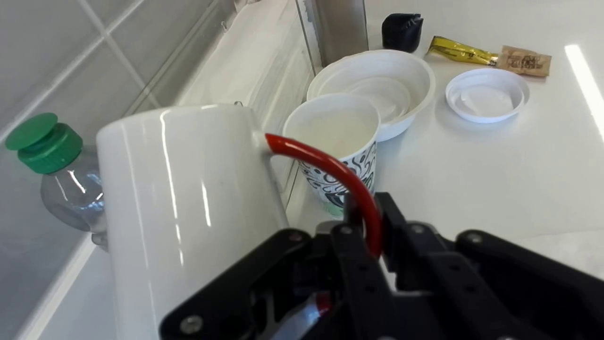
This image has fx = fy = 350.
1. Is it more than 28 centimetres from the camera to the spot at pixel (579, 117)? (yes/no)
yes
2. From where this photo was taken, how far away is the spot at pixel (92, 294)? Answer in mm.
296 millimetres
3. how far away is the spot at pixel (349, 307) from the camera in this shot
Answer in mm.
83 millimetres
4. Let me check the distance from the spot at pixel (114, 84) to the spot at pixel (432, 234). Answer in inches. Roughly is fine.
13 inches
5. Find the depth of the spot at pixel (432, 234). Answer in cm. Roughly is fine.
13 centimetres
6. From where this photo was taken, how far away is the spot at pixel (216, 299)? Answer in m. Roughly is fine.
0.09 metres
